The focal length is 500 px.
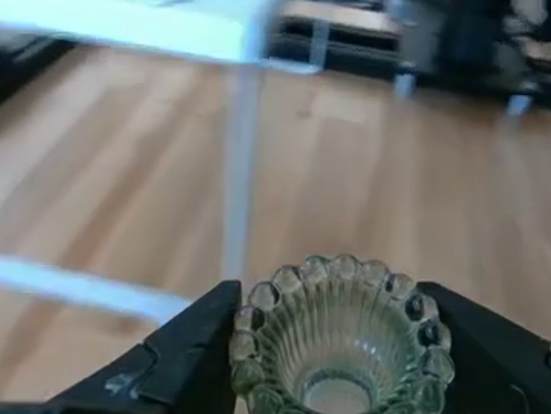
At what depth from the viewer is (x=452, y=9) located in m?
0.437

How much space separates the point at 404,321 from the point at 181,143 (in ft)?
0.987

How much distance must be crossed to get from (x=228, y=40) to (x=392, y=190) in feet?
0.724

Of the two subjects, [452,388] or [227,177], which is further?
[227,177]

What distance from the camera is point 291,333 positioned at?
0.092 metres

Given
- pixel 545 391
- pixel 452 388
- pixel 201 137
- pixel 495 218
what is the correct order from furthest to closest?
pixel 201 137
pixel 495 218
pixel 452 388
pixel 545 391

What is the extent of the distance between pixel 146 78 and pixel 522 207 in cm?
32.0

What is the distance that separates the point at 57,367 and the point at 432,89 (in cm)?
39.4

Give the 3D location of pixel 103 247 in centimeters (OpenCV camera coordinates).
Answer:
(-9.7, 2.3, 28.2)

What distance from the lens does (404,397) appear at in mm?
81

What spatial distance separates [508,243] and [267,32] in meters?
0.232

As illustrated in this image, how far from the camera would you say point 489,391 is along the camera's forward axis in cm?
7.2

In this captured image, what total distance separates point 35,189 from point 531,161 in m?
0.364

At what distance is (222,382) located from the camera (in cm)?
8.5

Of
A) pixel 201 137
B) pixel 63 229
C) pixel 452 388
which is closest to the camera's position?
pixel 452 388

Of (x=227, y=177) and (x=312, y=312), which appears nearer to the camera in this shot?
(x=312, y=312)

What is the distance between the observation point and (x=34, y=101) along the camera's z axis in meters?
0.392

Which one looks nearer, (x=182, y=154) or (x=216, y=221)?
(x=216, y=221)

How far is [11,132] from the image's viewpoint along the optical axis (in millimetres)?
358

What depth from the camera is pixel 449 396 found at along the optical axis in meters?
0.084

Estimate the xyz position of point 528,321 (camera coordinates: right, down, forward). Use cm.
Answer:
(14.0, 6.3, 26.7)

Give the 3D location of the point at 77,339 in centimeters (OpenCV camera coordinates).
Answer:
(-9.5, 6.3, 23.5)

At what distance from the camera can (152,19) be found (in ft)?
0.495
